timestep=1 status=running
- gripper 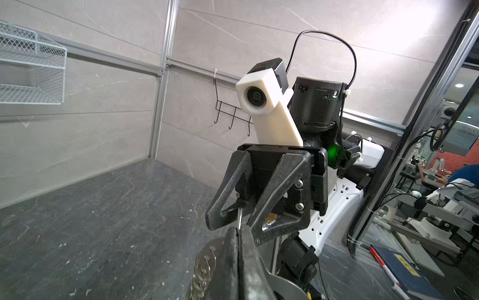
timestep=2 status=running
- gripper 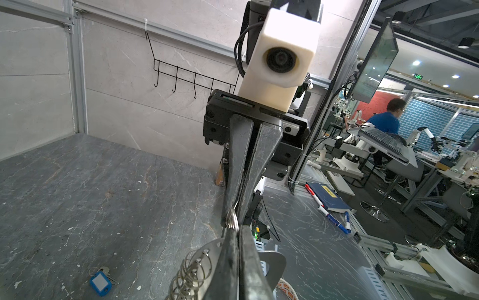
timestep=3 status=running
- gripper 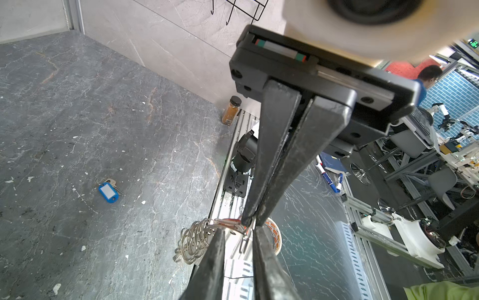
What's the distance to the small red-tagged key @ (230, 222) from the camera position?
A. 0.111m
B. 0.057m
A
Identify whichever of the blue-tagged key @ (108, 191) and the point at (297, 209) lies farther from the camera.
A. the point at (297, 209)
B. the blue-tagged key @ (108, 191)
A
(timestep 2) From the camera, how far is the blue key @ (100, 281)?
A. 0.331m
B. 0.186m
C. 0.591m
A
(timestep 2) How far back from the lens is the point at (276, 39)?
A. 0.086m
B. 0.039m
A
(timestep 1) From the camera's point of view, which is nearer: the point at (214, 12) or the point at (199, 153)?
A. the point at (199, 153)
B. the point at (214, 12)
B
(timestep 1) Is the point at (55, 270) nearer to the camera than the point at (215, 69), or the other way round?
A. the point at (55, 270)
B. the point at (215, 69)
A
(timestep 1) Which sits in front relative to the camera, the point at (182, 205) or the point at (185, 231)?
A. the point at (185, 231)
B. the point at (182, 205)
A
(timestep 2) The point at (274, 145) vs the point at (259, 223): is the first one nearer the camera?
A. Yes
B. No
A
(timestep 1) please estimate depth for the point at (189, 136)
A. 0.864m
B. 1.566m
A
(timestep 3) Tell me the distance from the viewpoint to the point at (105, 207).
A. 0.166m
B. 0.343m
B
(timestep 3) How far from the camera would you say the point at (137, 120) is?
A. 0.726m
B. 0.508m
B
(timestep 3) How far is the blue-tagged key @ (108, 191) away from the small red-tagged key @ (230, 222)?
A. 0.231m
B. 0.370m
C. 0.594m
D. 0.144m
B
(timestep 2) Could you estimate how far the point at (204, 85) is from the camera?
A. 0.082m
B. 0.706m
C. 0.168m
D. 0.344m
B
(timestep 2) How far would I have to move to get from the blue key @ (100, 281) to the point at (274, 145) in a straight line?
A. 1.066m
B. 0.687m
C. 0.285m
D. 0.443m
D
